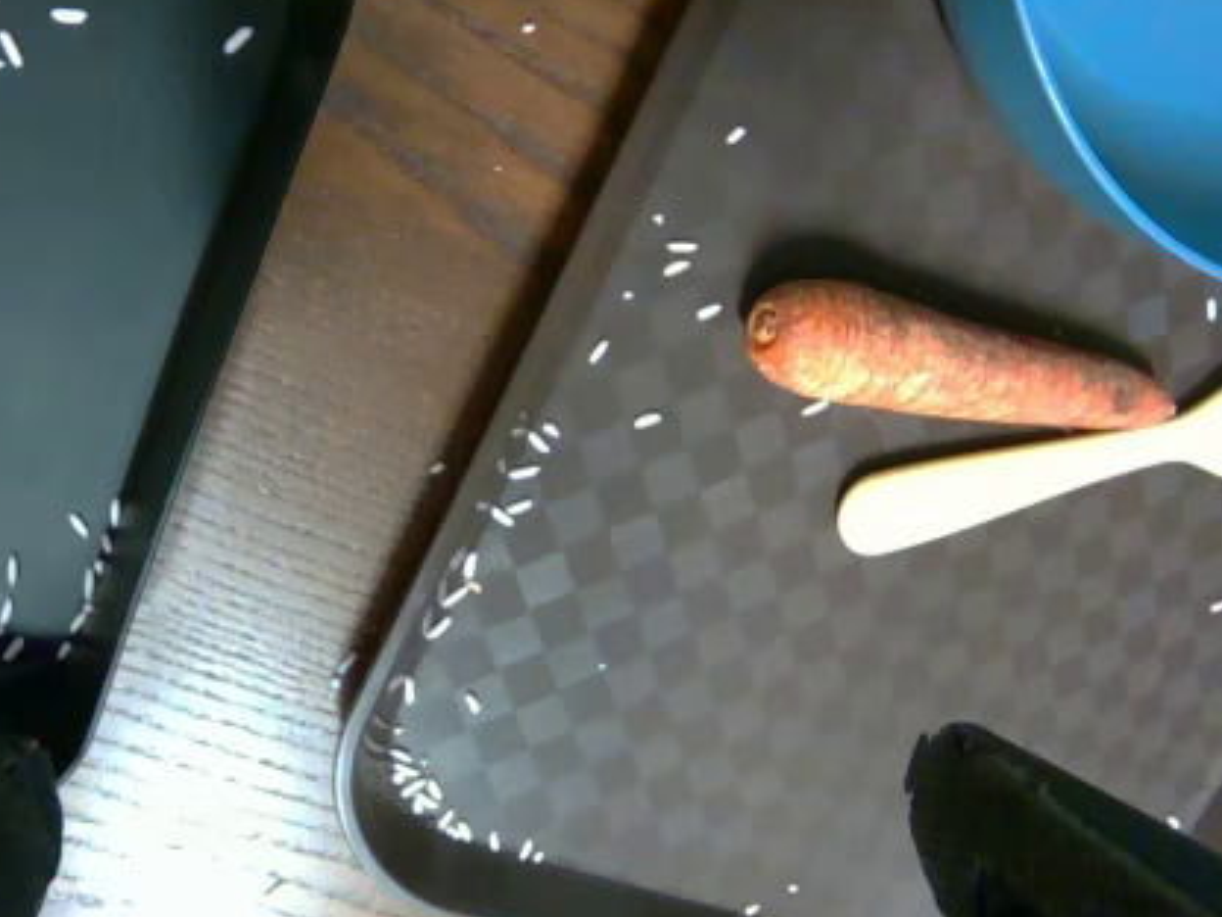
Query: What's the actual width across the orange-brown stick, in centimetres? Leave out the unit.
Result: 2.1
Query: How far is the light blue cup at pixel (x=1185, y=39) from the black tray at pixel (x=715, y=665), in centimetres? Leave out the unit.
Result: 19.1
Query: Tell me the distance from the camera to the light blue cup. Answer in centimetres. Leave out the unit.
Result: 22.8
